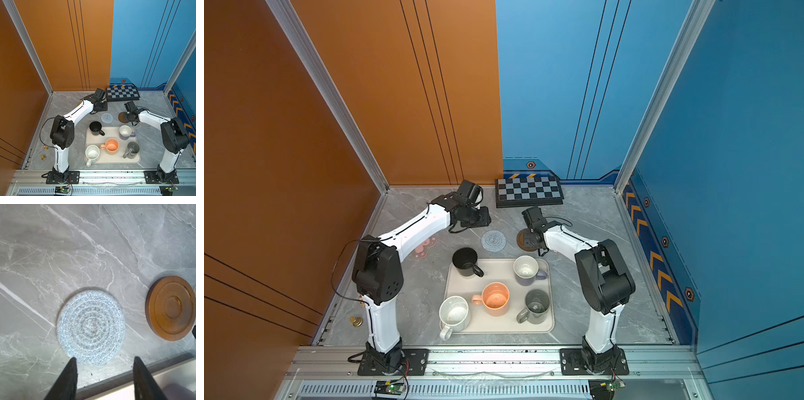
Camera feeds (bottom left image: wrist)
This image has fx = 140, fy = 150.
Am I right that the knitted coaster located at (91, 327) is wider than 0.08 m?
yes

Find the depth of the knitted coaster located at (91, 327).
21.1 cm

